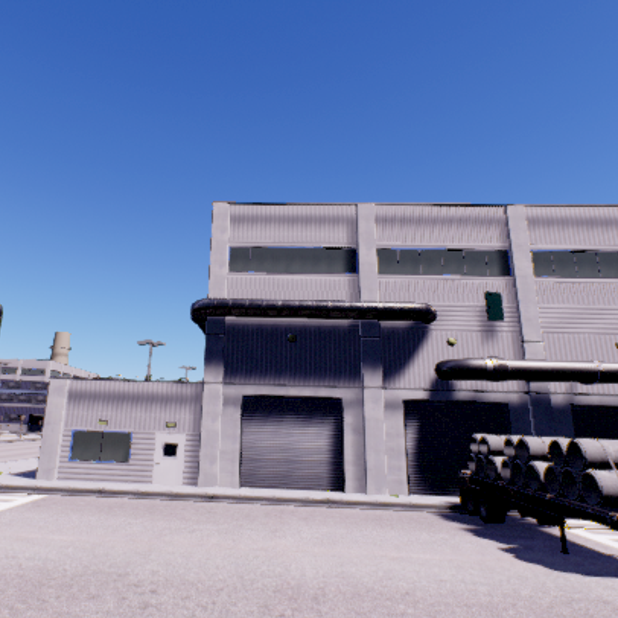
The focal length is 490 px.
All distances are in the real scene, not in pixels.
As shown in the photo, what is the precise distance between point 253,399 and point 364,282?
845 cm

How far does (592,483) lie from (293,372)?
13843 mm

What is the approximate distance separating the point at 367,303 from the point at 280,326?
4575 millimetres

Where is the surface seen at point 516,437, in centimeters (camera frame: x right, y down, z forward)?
(680, 426, 1780)

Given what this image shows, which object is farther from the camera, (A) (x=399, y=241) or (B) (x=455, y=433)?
(A) (x=399, y=241)

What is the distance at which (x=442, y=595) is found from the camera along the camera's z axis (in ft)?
35.4

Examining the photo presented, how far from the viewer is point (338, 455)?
81.3ft

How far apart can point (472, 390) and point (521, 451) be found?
8.20m

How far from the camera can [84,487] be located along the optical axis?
20.8 m

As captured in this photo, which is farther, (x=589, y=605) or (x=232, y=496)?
(x=232, y=496)

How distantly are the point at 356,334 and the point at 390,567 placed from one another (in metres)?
14.2

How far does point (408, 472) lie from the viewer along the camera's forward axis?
24904mm

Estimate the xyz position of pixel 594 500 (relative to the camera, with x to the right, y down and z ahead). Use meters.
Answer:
(7.09, 4.81, 13.85)

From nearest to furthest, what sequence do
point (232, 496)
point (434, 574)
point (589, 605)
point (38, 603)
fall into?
1. point (38, 603)
2. point (589, 605)
3. point (434, 574)
4. point (232, 496)

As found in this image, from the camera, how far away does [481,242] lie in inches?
1089

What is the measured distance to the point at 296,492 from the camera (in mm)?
23300

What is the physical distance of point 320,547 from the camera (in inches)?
559

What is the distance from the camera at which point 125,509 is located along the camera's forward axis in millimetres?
18001

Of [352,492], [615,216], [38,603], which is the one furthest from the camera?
[615,216]

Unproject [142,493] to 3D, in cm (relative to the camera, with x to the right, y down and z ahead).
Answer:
(-737, 807, 2092)

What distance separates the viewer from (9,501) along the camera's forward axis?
1806 cm

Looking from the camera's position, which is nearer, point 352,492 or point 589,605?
point 589,605

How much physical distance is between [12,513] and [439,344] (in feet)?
66.5
